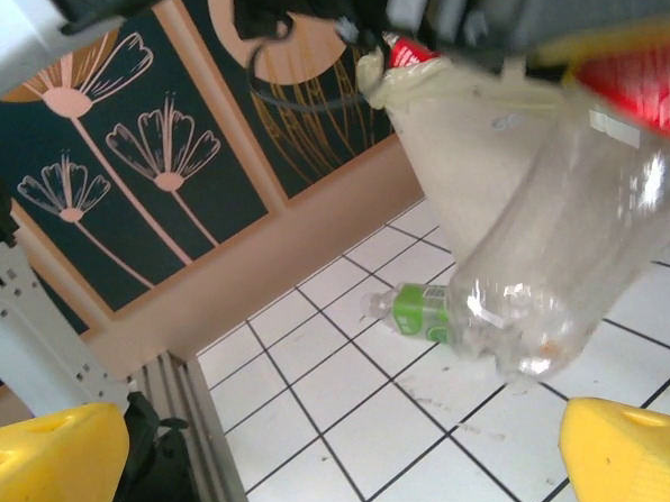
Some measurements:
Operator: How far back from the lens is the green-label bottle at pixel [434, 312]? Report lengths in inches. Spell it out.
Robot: Nineteen inches.
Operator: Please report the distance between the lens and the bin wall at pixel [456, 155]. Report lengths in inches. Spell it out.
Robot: Sixteen inches.
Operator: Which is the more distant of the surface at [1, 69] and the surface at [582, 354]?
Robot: The surface at [582, 354].
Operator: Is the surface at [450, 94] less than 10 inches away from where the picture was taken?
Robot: No.
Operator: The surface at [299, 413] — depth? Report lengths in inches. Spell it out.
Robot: Twenty-one inches.
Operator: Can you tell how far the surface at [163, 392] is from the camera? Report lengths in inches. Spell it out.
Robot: Twenty-six inches.
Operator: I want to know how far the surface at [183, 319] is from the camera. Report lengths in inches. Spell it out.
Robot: Thirty inches.
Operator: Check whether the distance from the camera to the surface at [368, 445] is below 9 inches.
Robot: No.
